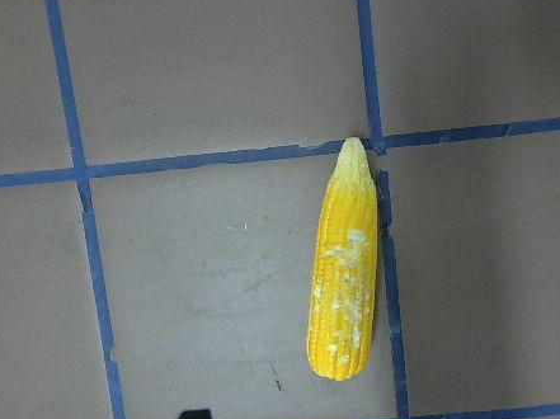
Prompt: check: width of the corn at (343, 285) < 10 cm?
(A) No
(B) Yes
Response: B

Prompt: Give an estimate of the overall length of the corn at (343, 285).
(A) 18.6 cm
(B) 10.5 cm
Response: A

